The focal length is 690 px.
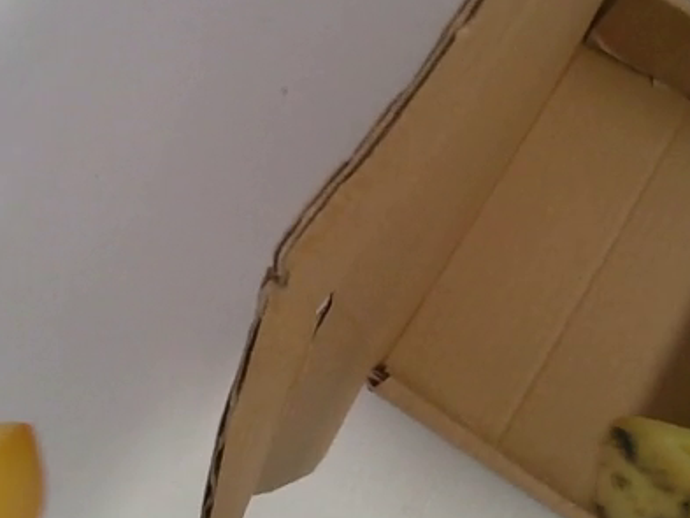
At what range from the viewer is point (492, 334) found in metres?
0.235

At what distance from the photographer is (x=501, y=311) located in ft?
0.776

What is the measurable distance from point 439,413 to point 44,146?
0.162 m

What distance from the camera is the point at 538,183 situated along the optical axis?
0.798 feet

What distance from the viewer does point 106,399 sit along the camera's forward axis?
22.4cm

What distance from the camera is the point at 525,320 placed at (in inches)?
9.32

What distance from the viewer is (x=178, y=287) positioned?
0.230 meters

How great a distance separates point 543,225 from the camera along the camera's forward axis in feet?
0.792

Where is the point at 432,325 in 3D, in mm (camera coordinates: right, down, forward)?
(29, 22, 234)

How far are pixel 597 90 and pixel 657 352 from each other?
0.307ft

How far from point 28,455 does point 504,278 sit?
176 millimetres

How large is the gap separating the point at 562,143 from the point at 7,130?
196mm

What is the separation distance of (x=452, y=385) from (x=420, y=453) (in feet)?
0.079

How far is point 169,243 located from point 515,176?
0.122 metres

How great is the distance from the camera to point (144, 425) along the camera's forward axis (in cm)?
22.4

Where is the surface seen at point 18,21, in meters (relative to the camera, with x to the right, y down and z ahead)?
(-0.119, -0.086, 0.238)

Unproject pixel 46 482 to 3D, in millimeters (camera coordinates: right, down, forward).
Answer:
(-95, 71, 219)

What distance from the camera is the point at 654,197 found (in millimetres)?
246
